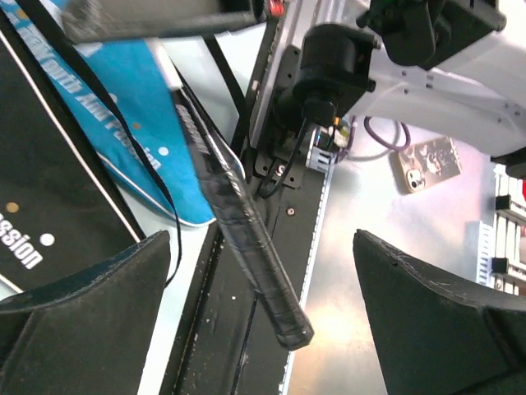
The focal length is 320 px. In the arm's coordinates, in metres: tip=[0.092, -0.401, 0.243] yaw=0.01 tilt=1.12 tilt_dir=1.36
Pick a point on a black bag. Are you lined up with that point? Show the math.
Black bag: at (66, 218)
Where the gripper would land if it went straight down: (228, 240)
Gap right in the picture ≈ -0.105 m
Gap up in the picture ≈ 0.026 m
Picture right, in the arm's axes = (cos(yaw), sin(yaw)) = (cos(0.01), sin(0.01)) = (1.000, 0.010)
Picture up, in the arm's axes = (-sin(yaw), cos(yaw)) = (-0.010, 1.000)
Move = gap right × picture right + gap up × picture up = -0.105 × (1.000, 0.010) + 0.026 × (-0.010, 1.000) = (-0.105, 0.025) m
Goal = tip + move = (0.092, -0.401) + (-0.105, 0.025) = (-0.013, -0.376) m
Length of the move = √((-0.105)² + 0.025²) = 0.108 m
Lined up (within 0.02 m)? 0.108 ≥ 0.02, so no
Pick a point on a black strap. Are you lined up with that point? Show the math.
Black strap: at (90, 80)
Where the gripper would land if it went straight down: (228, 240)
Gap right in the picture ≈ -0.099 m
Gap up in the picture ≈ 0.171 m
Picture right, in the arm's axes = (cos(yaw), sin(yaw)) = (cos(0.01), sin(0.01)) = (1.000, 0.010)
Picture up, in the arm's axes = (-sin(yaw), cos(yaw)) = (-0.010, 1.000)
Move = gap right × picture right + gap up × picture up = -0.099 × (1.000, 0.010) + 0.171 × (-0.010, 1.000) = (-0.101, 0.170) m
Goal = tip + move = (0.092, -0.401) + (-0.101, 0.170) = (-0.009, -0.231) m
Length of the move = √((-0.101)² + 0.170²) = 0.198 m
Lined up (within 0.02 m)? 0.198 ≥ 0.02, so no
